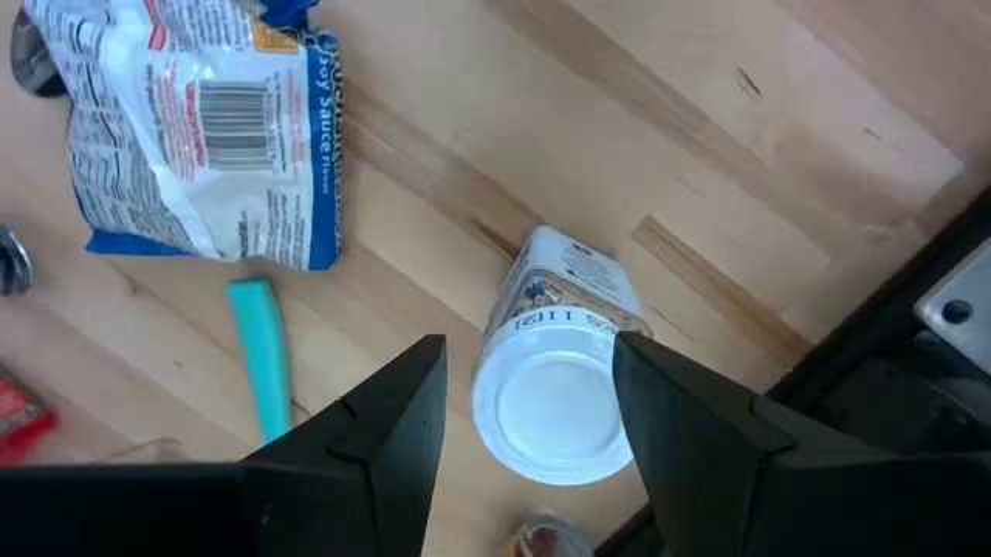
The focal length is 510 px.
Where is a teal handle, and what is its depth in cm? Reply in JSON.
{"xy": [250, 293], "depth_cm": 23.0}
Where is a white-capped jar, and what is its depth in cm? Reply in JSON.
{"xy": [545, 407], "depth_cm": 12.3}
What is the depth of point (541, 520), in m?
0.257
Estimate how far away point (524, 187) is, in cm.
21.5
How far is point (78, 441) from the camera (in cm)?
28.5
